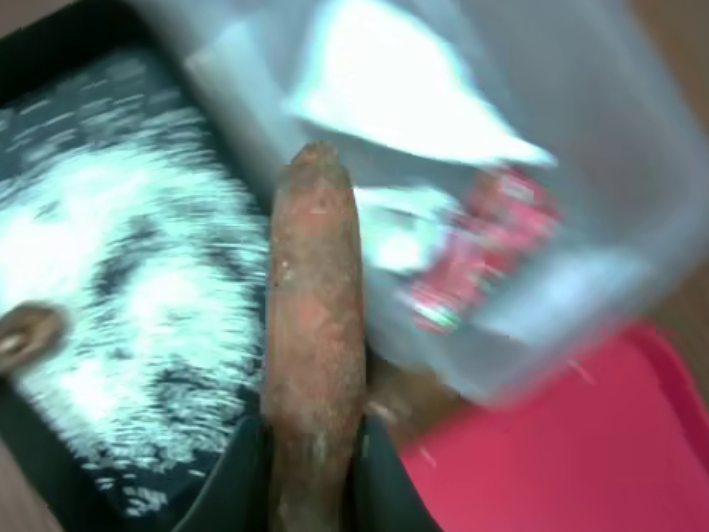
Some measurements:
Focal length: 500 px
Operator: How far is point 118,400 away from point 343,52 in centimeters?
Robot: approximately 25.8 cm
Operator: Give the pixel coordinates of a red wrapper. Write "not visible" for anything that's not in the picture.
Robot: 474,244
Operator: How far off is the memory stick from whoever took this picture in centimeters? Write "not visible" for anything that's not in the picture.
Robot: not visible
